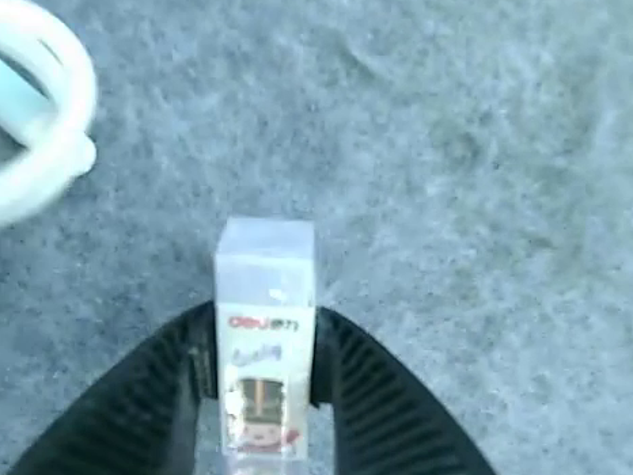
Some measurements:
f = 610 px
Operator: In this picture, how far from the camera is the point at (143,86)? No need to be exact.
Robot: About 17 cm.
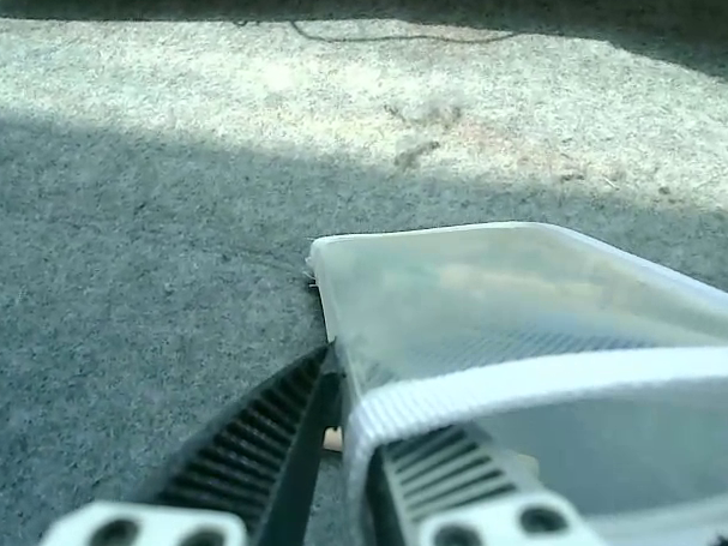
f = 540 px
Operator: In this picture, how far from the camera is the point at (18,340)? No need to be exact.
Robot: About 31 cm.
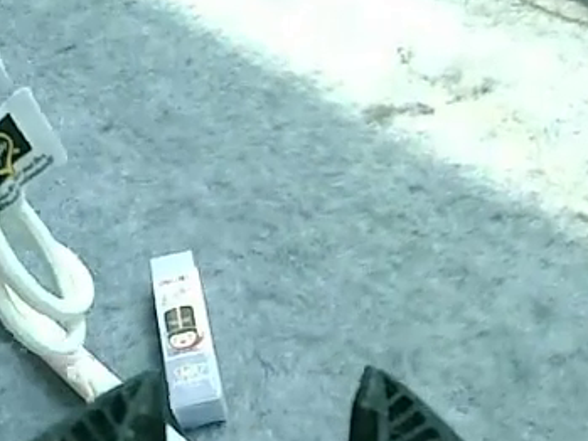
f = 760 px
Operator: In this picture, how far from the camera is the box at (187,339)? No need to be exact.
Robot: About 25 cm.
